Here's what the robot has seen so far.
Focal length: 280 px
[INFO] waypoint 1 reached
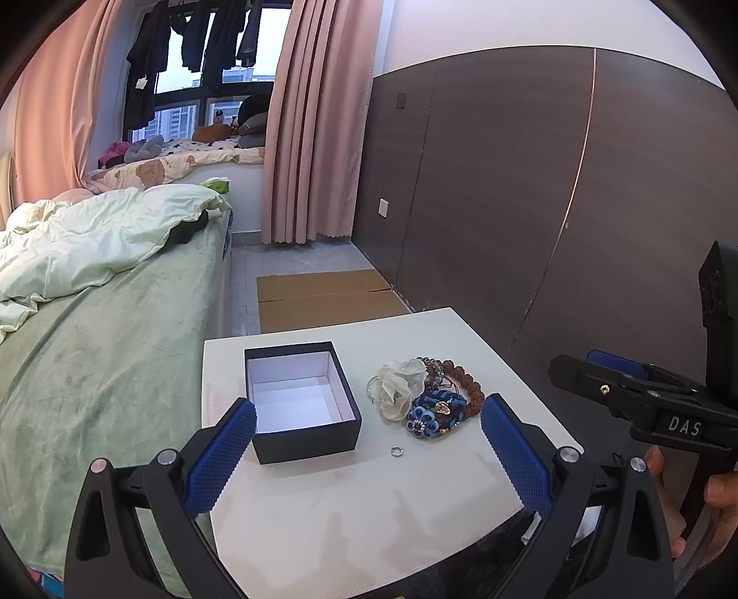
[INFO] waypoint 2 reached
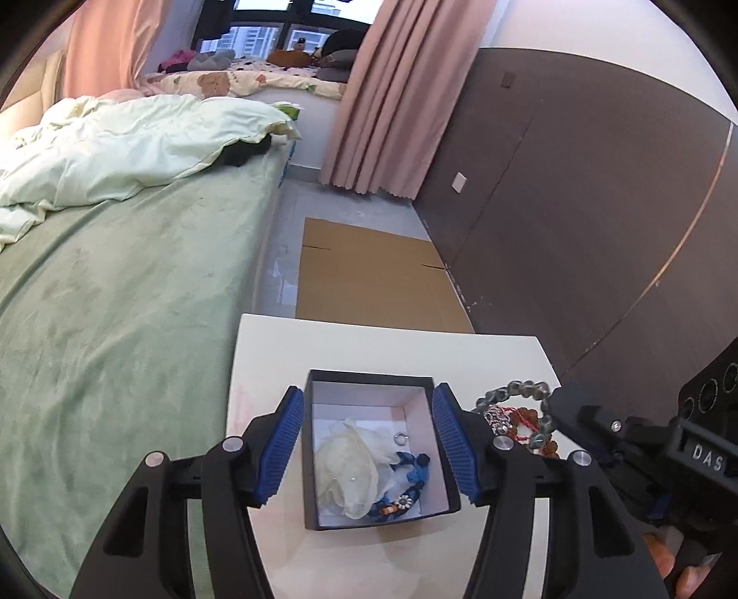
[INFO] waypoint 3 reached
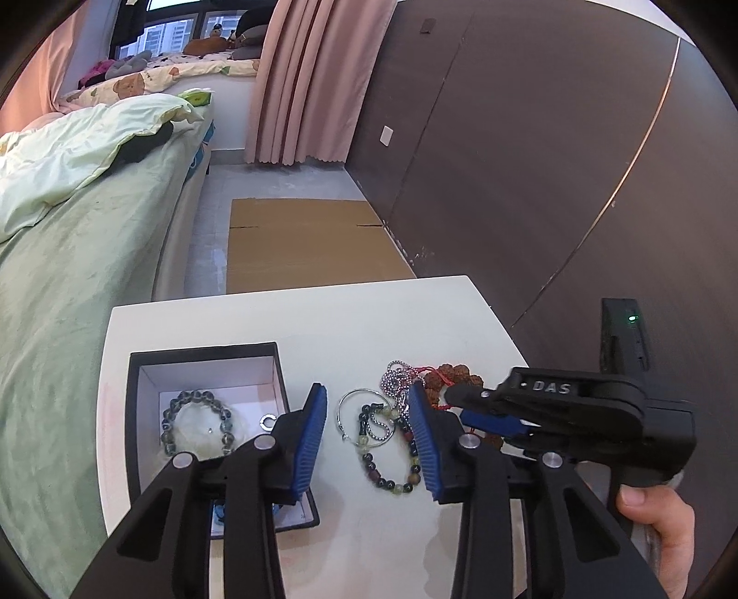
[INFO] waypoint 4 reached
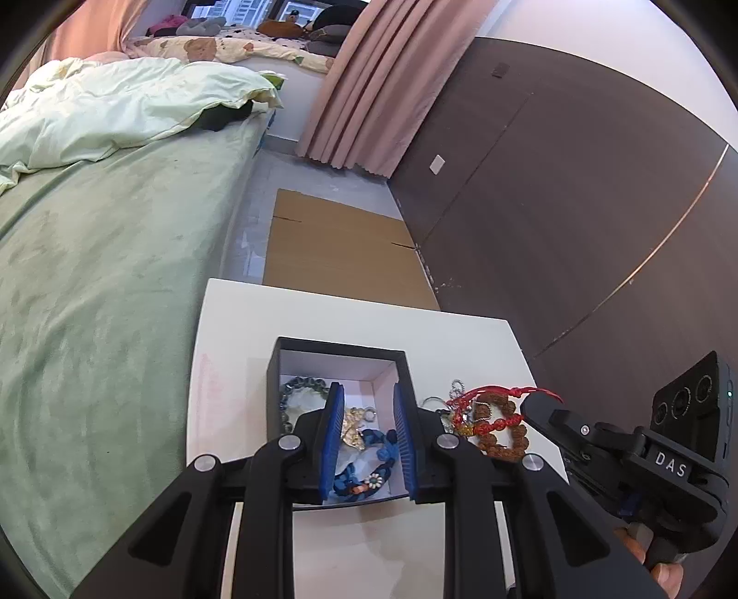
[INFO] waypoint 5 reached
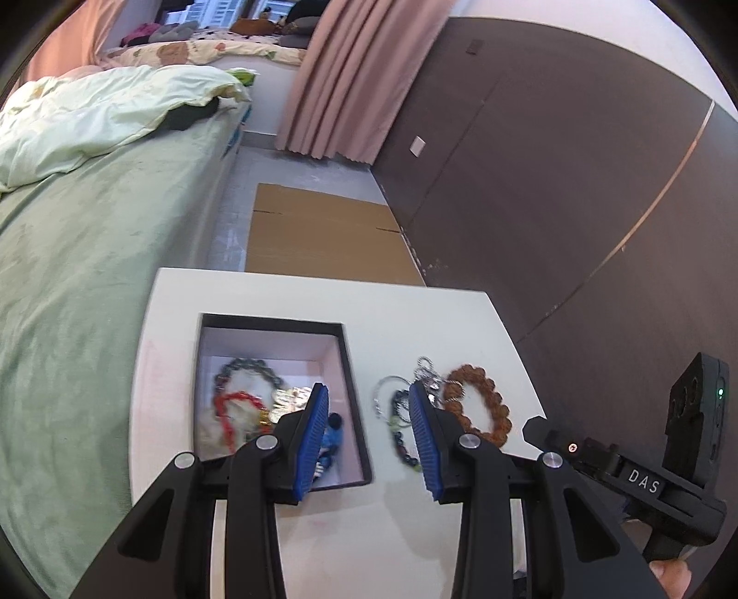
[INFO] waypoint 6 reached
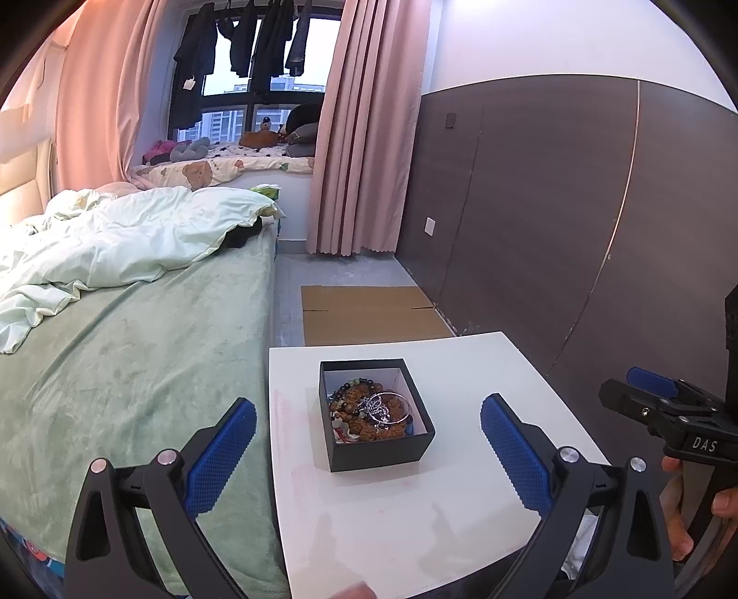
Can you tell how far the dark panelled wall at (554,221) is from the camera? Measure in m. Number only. 0.73
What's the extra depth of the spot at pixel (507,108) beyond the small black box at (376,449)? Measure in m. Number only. 0.56
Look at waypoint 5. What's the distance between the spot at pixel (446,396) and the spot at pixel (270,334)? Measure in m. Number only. 0.18
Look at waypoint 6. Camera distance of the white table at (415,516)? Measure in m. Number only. 0.24
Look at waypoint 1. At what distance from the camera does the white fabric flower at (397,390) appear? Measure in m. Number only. 0.33
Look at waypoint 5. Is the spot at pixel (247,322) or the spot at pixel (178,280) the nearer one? spot at pixel (247,322)
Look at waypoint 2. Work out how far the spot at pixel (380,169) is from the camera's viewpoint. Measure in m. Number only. 1.49
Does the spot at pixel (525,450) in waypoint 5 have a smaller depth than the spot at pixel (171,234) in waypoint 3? Yes
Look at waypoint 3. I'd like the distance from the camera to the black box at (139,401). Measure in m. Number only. 0.13
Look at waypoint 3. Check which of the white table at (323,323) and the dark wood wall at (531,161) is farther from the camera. dark wood wall
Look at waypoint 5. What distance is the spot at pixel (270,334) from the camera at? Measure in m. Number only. 0.20
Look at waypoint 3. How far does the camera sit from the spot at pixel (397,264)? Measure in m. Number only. 1.13
